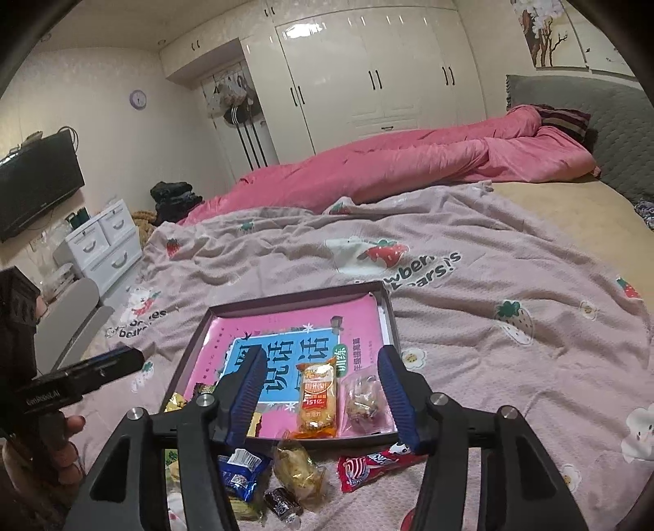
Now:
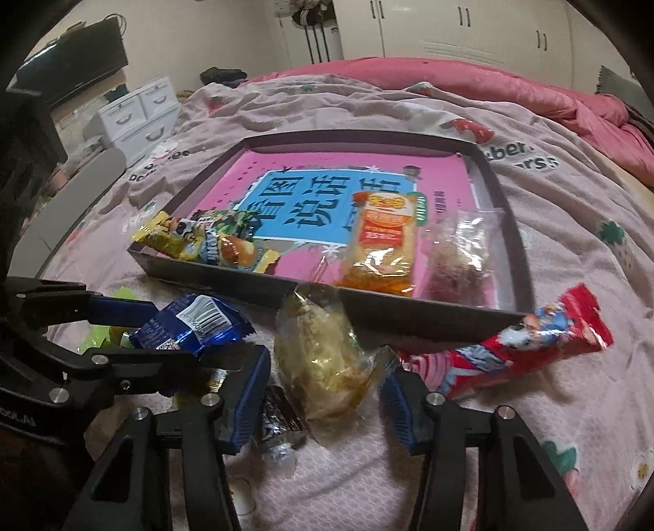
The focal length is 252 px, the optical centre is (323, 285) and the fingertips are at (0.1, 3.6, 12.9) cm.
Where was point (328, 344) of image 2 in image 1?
[299, 467]
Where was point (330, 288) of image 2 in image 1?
[293, 441]
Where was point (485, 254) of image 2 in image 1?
[373, 401]
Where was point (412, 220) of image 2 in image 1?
[333, 383]
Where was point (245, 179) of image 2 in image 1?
[220, 348]
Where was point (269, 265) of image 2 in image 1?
[257, 424]
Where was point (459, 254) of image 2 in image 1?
[357, 406]
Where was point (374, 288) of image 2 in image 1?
[316, 434]
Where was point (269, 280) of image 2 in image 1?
[260, 441]
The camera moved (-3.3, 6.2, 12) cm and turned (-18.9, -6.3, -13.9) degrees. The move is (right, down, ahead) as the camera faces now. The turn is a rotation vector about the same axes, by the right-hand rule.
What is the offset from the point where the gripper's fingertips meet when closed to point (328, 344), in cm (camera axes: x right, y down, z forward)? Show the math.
Same point in image 1: (299, 467)
Lens distortion: too large to triangulate
Depth by eye ≈ 10.0 cm
Right of the camera = (x - centre x) × depth / focal length = (328 - 323) × 10.0 / 252 = 0.2 cm
Down from the camera = (y - centre y) × depth / focal length = (344 - 285) × 10.0 / 252 = 2.3 cm
From the fingertips = (right, down, depth) - fingertips = (0.2, 2.3, 10.0) - (0.1, 3.6, 12.9) = (0.1, -1.3, -2.9) cm
Between the fingers? no
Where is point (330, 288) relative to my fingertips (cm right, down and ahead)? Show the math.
Same point in image 1: (293, 441)
Lens distortion: too large to triangulate
Depth by eye ≈ 11.5 cm
Right of the camera = (x - centre x) × depth / focal length = (330 - 323) × 11.5 / 252 = 0.3 cm
Down from the camera = (y - centre y) × depth / focal length = (288 - 285) × 11.5 / 252 = 0.1 cm
From the fingertips = (right, down, depth) - fingertips = (0.3, 0.1, 11.5) - (0.1, 3.6, 12.9) = (0.2, -3.5, -1.4) cm
Between the fingers? no
